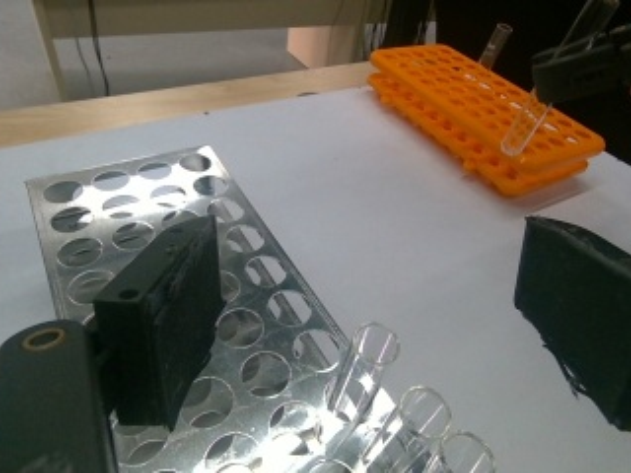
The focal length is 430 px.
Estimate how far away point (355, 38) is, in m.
1.78
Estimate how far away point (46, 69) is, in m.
1.87
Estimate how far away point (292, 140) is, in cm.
42.4
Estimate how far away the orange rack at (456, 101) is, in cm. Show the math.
Actual size ≈ 24.5 cm
Edges: (374, 55), (568, 175)
Size in the image = √((568 - 374)² + (175 - 55)²) = 228 px
Distance from the camera = focal length × actual size / size in the image = 430 × 24.5 / 228 = 46.2 cm
